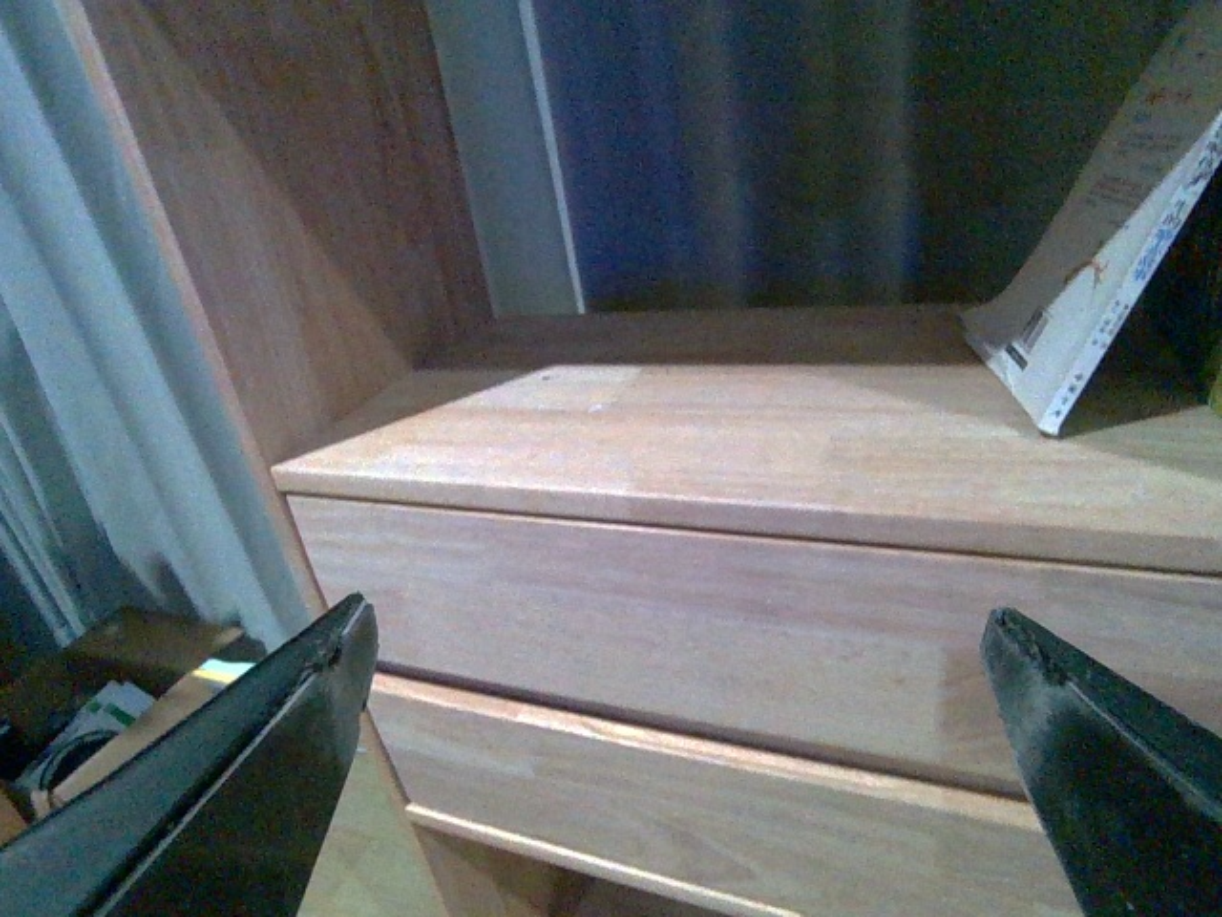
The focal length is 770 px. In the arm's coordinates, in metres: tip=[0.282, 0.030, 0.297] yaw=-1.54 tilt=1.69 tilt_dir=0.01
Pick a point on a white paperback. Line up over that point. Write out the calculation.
White paperback: pixel (1041, 335)
Where the gripper would land: below the picture
Error right in the picture ≈ 0.218 m
Error up in the picture ≈ 0.314 m
Picture right, in the arm's axes = (cos(yaw), sin(yaw)) = (cos(-1.54), sin(-1.54)) = (0.031, -1.000)
Picture up, in the arm's axes = (-sin(yaw), cos(yaw)) = (1.000, 0.031)
Move = error right * picture right + error up * picture up = 0.218 * (0.031, -1.000) + 0.314 * (1.000, 0.031) = (0.321, -0.208) m
New position = tip + move = (0.282, 0.030) + (0.321, -0.208) = (0.603, -0.178) m
Length of the move = sqrt(0.321^2 + (-0.208)^2) = 0.382 m
Lined up before the move (within 0.02 m)? 0.382 >= 0.02, so no
